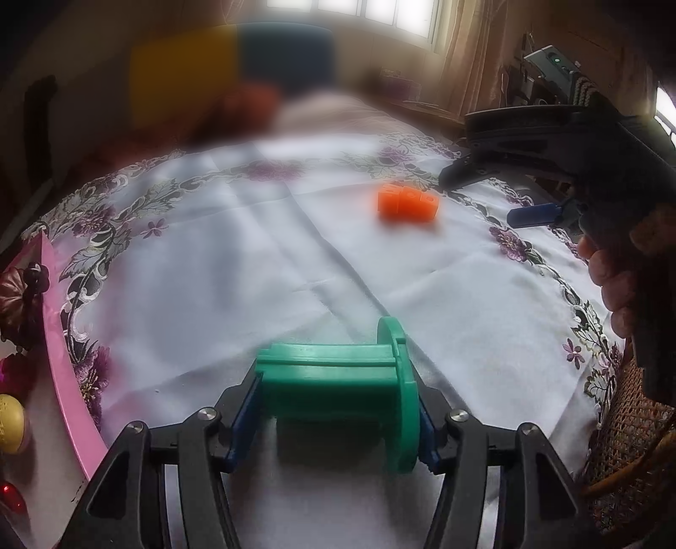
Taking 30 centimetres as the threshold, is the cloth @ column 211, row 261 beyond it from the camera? No.
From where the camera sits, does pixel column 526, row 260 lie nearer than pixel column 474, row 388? No.
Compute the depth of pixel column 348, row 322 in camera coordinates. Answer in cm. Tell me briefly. Seen from the camera, pixel column 348, row 322 lies at a depth of 14.9 centimetres.
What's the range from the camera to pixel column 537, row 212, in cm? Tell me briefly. From the lens, pixel column 537, row 212 is about 16.5 centimetres away.
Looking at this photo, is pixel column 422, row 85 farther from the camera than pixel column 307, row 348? Yes.
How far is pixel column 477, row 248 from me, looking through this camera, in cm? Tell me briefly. From where the picture was taken, pixel column 477, row 248 is about 22.3 centimetres away.
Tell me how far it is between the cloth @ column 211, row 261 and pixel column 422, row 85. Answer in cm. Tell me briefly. As the crow flies, the cloth @ column 211, row 261 to pixel column 422, row 85 is 165.7 centimetres.
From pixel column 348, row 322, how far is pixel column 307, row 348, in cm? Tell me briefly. Measured in 3D, the distance from pixel column 348, row 322 to pixel column 307, row 348 is 4.9 centimetres.
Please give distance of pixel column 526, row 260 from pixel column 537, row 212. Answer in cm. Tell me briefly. Taking depth into account, pixel column 526, row 260 and pixel column 537, row 212 are 7.3 centimetres apart.
